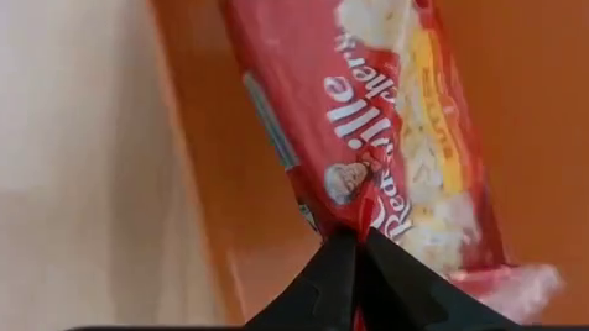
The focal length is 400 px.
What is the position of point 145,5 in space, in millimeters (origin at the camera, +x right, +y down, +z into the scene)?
(-67, -72, 187)

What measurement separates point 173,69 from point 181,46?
0.037 feet

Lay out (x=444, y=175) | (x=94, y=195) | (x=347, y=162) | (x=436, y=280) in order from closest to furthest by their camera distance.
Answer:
(x=436, y=280), (x=347, y=162), (x=444, y=175), (x=94, y=195)

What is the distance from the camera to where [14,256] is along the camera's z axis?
0.556ft

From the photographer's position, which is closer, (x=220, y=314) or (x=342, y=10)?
(x=342, y=10)

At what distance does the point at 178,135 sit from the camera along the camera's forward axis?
0.638 feet

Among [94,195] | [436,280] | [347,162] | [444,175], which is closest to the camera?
[436,280]

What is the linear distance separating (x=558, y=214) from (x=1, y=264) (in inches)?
10.28

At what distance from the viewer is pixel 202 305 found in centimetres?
20.2

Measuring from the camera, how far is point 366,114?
0.359 feet

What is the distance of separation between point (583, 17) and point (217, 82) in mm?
173

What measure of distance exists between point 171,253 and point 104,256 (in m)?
0.03

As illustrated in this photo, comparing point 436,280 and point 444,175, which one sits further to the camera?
point 444,175

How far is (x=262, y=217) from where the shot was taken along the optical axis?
7.73 inches

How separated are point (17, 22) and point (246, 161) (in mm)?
107

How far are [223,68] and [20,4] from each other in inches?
3.21

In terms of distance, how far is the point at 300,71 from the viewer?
10.8 centimetres

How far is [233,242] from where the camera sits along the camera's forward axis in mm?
200

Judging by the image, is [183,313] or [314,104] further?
[183,313]

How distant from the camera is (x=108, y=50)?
0.18 m

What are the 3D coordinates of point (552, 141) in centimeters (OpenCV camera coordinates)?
(13.4, -1.3, 19.9)

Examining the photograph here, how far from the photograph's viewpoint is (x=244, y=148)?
19.3 cm

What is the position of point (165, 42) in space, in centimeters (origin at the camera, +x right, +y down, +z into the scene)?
(-5.9, -5.6, 18.9)
